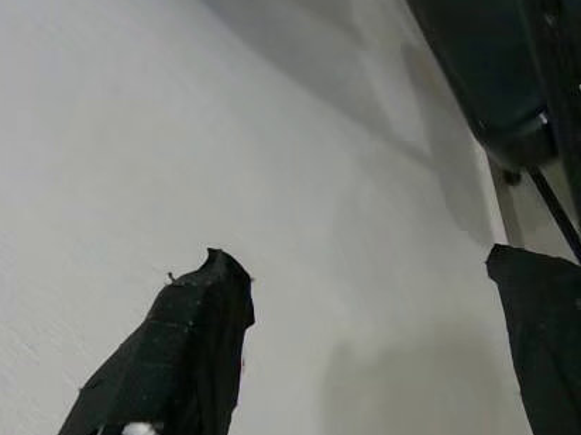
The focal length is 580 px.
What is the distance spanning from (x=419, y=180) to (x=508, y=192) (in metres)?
0.289

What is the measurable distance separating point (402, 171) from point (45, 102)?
34.8 cm

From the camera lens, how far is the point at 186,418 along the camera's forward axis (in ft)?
0.236

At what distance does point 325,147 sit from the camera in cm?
45.2

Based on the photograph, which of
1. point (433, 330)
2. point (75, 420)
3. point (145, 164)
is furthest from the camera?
point (433, 330)

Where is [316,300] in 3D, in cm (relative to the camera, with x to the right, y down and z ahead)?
(1.7, 5.2, 36.3)

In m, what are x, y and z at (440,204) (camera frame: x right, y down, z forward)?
(0.154, -0.012, 0.582)

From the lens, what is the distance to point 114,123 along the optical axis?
304mm

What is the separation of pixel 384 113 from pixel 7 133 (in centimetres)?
38.8

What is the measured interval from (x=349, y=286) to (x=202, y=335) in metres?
0.323

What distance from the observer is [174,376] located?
2.78 inches

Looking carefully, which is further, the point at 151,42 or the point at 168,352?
the point at 151,42

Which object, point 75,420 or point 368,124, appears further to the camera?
point 368,124

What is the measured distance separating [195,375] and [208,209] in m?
0.255

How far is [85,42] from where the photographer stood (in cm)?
31.2

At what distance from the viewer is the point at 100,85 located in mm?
308

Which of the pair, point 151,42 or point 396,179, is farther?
point 396,179

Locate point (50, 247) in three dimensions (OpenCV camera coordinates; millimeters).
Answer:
(-100, 12, 250)

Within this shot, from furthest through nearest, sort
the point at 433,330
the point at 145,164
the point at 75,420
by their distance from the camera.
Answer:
1. the point at 433,330
2. the point at 145,164
3. the point at 75,420

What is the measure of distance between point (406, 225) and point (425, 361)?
0.404ft

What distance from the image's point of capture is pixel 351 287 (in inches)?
15.67

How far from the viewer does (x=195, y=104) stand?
1.169 ft

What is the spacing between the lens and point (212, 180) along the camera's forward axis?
0.338m
